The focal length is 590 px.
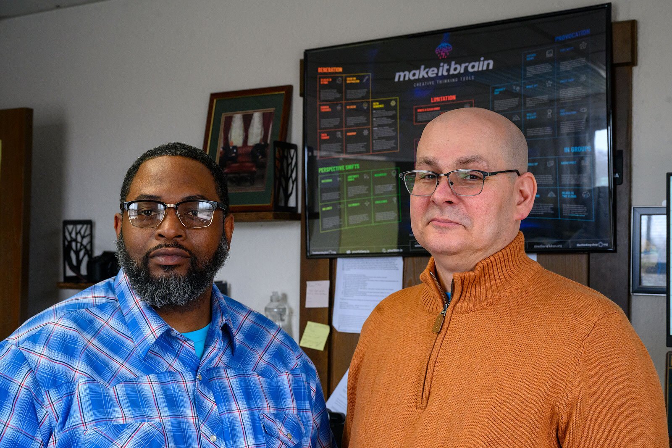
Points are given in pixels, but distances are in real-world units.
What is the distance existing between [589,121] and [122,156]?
223 centimetres

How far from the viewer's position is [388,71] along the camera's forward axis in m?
2.42

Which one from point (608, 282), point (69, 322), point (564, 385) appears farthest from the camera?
point (608, 282)

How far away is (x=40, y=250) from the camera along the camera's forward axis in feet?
10.6

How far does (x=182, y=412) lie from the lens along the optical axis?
123cm

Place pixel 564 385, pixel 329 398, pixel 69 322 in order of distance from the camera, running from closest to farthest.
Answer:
pixel 564 385
pixel 69 322
pixel 329 398

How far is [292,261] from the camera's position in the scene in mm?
2654

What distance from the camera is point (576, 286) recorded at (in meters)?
1.15

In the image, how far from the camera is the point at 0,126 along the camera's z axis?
9.70ft

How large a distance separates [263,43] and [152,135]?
2.45 feet

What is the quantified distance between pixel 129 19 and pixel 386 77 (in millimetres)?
1517

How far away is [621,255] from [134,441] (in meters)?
1.65

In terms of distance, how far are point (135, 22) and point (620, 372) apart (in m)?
2.88

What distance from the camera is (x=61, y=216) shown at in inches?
126

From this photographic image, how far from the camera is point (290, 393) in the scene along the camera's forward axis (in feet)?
4.69

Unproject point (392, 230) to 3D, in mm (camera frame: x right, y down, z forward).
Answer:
(228, 25, 2389)

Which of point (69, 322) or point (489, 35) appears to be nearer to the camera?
point (69, 322)

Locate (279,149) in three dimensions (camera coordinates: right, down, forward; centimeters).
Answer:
(-24, -32, 253)

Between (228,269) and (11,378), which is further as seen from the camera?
(228,269)

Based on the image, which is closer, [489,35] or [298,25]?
[489,35]

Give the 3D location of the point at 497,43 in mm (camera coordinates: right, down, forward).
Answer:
(606, -675, 2211)

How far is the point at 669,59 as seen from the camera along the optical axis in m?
2.00

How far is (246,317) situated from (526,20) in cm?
150
